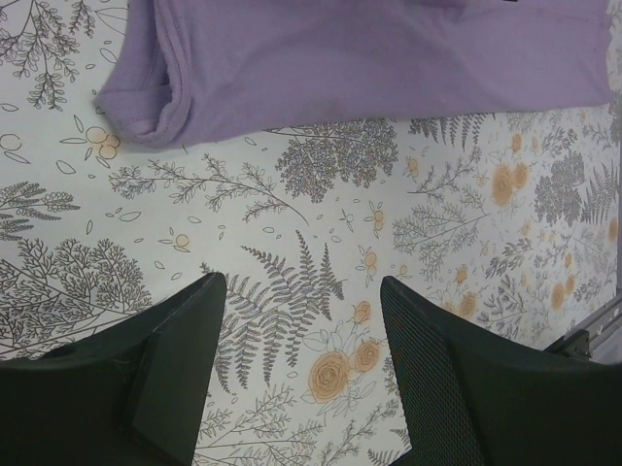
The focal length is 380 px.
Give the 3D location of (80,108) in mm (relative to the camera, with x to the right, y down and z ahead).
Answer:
(-113, -65, 191)

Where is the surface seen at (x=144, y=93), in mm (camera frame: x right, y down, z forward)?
(-84, -76, 200)

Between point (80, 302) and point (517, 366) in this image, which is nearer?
point (517, 366)

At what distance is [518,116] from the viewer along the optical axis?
1.416 ft

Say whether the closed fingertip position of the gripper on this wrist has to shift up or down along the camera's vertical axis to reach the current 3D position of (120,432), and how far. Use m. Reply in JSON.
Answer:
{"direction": "down", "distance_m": 0.017}

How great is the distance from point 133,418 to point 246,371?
7.56 inches

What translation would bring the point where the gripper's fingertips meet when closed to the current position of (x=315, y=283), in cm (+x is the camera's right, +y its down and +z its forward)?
(1.0, 1.7, 13.5)

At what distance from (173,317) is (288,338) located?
185 mm

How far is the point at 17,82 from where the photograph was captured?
0.176 m

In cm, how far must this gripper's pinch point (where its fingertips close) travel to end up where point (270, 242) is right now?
11.3

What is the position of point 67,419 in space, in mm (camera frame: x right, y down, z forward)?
(-35, 27, 55)

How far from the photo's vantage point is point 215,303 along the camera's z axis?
0.451 ft

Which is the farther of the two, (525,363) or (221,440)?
(221,440)

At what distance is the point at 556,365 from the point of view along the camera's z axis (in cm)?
6.3

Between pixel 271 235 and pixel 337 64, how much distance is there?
12.9cm

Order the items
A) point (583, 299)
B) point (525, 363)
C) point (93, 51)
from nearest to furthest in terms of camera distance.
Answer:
point (525, 363), point (93, 51), point (583, 299)

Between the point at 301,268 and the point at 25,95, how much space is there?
18.6 centimetres

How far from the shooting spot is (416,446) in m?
0.100

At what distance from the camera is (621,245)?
659 mm

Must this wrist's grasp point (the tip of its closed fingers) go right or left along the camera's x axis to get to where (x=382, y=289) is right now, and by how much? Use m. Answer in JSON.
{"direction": "right", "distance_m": 0.032}

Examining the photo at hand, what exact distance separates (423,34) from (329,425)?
33.0 cm

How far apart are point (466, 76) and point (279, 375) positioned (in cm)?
31.1

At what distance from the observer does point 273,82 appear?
0.783 feet

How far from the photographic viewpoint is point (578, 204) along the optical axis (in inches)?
21.44

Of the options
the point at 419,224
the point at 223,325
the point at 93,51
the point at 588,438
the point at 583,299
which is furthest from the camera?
the point at 583,299

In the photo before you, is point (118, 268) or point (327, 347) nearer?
point (118, 268)

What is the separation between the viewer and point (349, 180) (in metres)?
0.295
